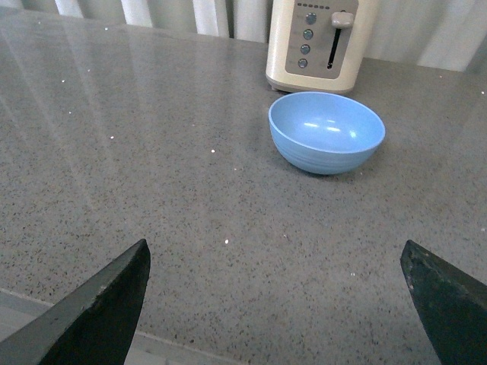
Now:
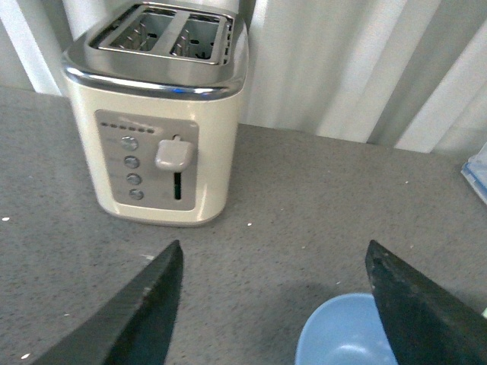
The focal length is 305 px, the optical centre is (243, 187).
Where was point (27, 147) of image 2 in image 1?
[206, 59]
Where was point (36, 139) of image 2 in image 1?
[210, 55]
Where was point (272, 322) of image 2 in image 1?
[393, 148]
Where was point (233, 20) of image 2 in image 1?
out of view
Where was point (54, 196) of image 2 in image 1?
[233, 81]
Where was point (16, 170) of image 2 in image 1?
[205, 69]
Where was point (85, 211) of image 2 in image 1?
[256, 89]
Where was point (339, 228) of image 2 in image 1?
[444, 113]
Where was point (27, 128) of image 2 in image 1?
[202, 49]
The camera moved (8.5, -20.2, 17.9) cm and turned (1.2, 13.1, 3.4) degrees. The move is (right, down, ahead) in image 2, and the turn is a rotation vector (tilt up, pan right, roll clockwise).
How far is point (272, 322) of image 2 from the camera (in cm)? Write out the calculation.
Match in image 1: (393, 148)
Lens distortion: small
With the camera's turn undone = (393, 148) rotated by (-1.2, -13.1, -3.4) degrees = (312, 151)
Shift in y = 151 − 322 = -171 px
Pixels from centre = 151 − 187 = -36 px
Depth = (focal length × move down − pixels from centre × move ahead) ÷ shift = (305 × (-20.2) − (-36) × 17.9) ÷ (-171) = (-6161 − (-644.4)) ÷ (-171) = -5516.6 ÷ (-171) = 32.3 cm
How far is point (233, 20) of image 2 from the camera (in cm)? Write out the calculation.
Match in image 1: out of view, so can't triangulate
Estimated depth ≈ 41.9 cm
